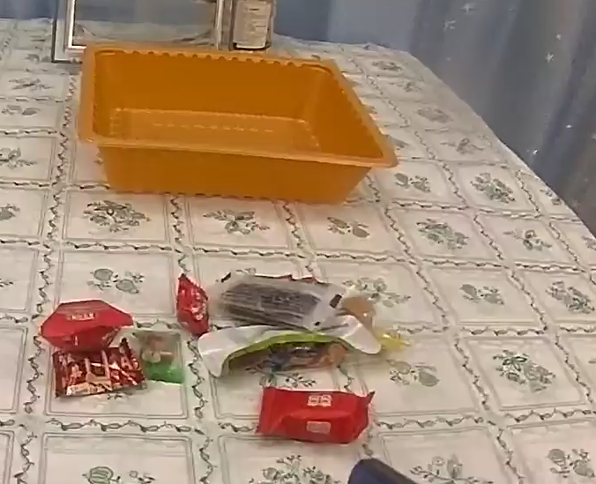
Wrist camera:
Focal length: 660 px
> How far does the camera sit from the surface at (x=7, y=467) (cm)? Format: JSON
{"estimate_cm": 31.2}
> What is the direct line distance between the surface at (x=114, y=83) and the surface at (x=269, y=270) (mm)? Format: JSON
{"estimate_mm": 291}
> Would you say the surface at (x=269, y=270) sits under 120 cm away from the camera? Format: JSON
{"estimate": true}
